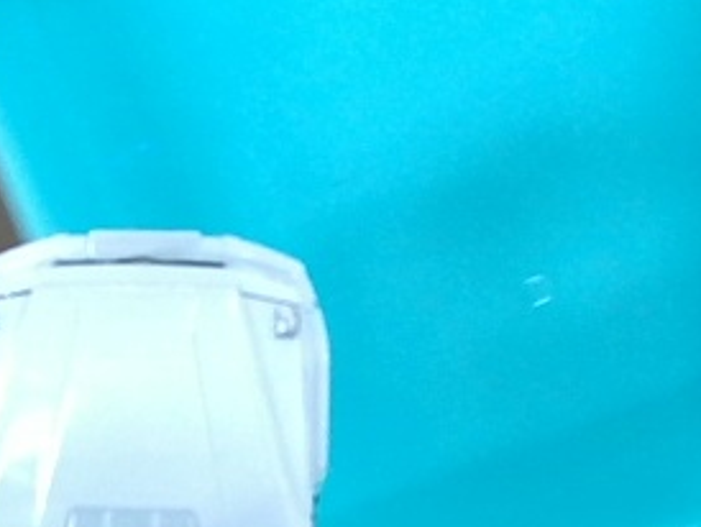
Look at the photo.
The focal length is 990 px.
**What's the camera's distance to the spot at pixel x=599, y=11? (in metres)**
0.308 metres

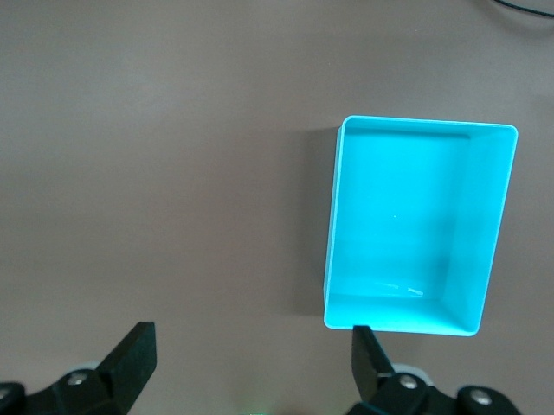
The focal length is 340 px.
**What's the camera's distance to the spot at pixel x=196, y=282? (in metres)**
0.615 metres

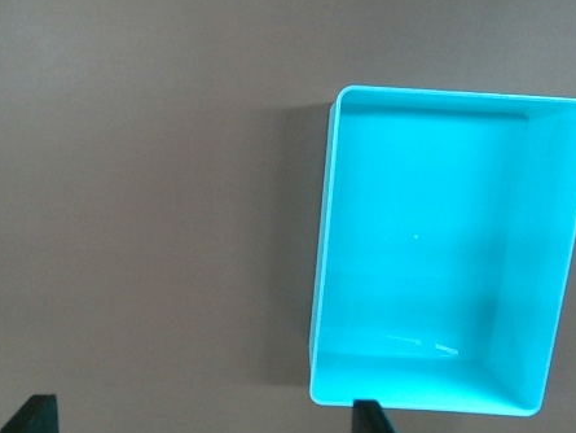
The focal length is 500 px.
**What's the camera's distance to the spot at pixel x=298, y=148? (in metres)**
0.570 metres

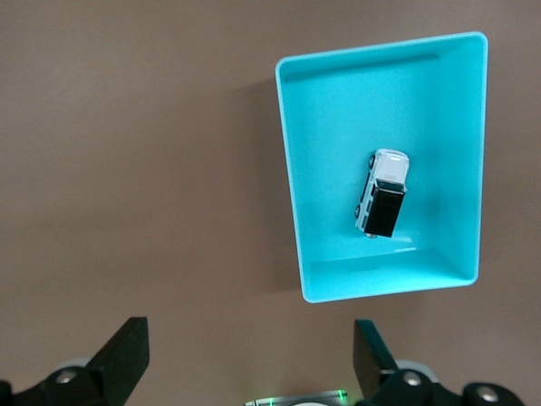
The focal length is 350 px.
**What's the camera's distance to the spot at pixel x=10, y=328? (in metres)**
0.623 metres

